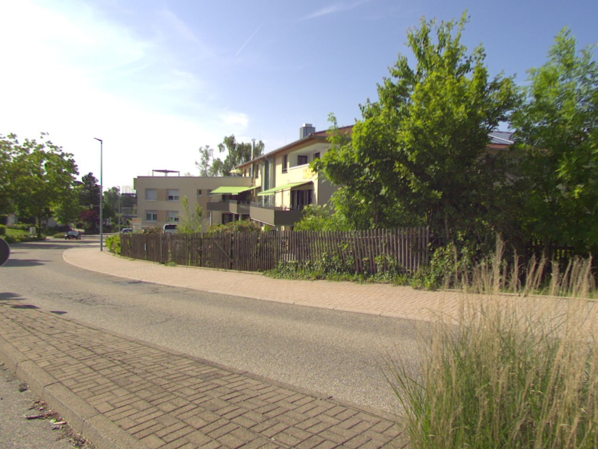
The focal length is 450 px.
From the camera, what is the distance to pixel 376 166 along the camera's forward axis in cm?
965

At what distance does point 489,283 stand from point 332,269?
3968mm

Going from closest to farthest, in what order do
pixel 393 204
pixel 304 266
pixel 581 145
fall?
1. pixel 581 145
2. pixel 393 204
3. pixel 304 266

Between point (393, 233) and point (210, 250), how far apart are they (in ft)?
25.3

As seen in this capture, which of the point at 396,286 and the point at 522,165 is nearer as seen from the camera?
the point at 522,165

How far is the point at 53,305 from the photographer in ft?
30.5

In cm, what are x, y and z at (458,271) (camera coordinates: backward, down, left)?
(-879, 91, -320)

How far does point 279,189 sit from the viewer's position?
3615cm

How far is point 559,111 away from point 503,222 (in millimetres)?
2436

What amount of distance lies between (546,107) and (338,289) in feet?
18.7

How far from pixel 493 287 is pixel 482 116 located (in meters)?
3.20

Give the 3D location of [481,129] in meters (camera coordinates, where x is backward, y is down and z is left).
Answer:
(-9.39, -1.99, -3.94)

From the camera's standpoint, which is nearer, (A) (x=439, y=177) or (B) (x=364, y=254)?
(A) (x=439, y=177)

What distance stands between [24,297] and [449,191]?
31.9ft

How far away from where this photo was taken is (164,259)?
18.7 meters

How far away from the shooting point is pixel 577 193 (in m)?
7.68

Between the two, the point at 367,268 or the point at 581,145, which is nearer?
the point at 581,145

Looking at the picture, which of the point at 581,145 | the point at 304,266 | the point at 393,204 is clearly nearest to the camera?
the point at 581,145

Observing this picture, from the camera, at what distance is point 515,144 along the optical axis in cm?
1039

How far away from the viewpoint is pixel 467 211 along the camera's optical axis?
346 inches

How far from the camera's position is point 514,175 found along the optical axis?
8519mm

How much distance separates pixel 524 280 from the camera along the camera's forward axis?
959 centimetres

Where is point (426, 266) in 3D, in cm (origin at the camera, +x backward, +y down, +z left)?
(-941, 87, -273)
